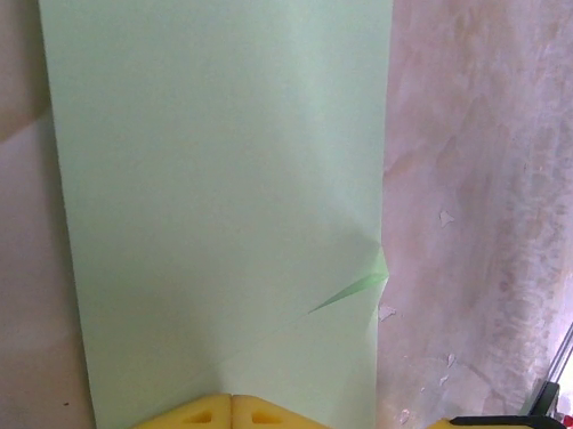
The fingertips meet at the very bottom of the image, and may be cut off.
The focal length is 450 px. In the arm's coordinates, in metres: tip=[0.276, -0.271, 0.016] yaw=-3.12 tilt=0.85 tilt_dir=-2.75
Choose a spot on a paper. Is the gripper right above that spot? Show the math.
Paper: at (218, 103)
Spot straight below the gripper: (220, 413)
Error right in the image ~ -0.002 m
Error up in the image ~ 0.064 m
Image right, in the arm's axes = (cos(yaw), sin(yaw)) = (cos(-3.12), sin(-3.12)) = (-1.000, -0.022)
Image up, in the arm's axes = (-sin(yaw), cos(yaw)) = (0.022, -1.000)
Move = error right * image right + error up * image up = -0.002 * (-1.000, -0.022) + 0.064 * (0.022, -1.000) = (0.003, -0.064) m
New position = tip + move = (0.276, -0.271) + (0.003, -0.064) = (0.279, -0.335) m
Length of the move = sqrt(0.003**2 + (-0.064)**2) = 0.064 m
Lined up (within 0.02 m)? 0.064 >= 0.02, so no
